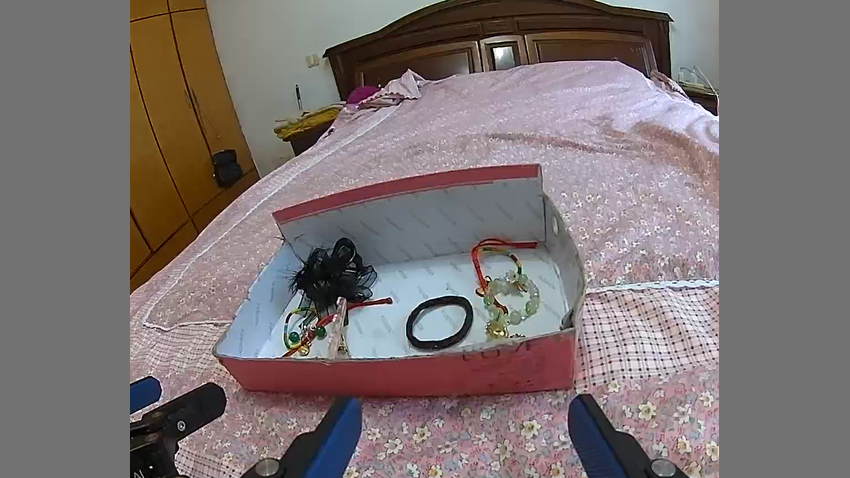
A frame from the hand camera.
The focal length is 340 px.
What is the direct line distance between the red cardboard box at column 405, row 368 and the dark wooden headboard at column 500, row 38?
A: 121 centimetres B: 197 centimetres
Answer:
B
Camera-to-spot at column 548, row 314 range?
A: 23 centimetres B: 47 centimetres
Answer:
A
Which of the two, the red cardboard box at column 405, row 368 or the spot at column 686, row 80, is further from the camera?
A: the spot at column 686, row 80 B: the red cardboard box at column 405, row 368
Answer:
A
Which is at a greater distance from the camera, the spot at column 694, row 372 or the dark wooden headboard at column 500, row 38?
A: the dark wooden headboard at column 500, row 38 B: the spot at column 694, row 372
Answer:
A
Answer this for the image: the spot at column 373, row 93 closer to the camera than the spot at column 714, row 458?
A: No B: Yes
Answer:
A
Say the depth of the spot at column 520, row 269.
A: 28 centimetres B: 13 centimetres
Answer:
A
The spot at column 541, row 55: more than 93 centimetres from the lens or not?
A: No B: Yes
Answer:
B
